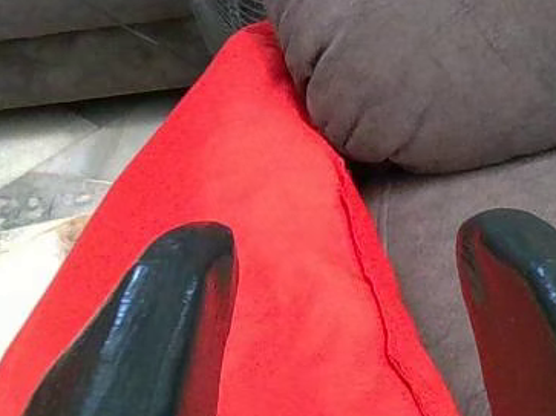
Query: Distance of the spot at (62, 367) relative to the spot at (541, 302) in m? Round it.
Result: 0.05 m
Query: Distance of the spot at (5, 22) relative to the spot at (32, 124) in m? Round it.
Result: 0.25 m
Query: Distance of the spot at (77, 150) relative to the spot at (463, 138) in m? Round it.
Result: 0.84 m
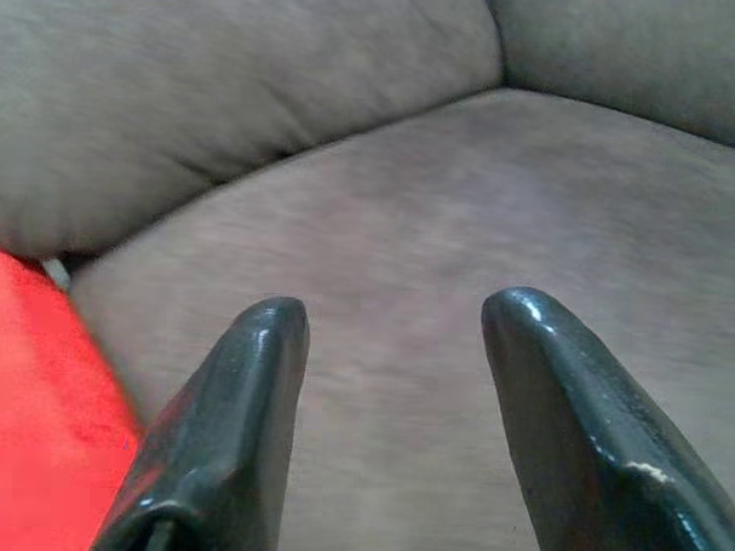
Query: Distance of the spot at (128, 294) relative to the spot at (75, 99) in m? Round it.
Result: 0.14 m
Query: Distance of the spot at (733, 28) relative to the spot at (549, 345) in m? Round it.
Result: 0.48 m
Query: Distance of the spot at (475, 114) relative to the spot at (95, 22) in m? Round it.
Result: 0.33 m
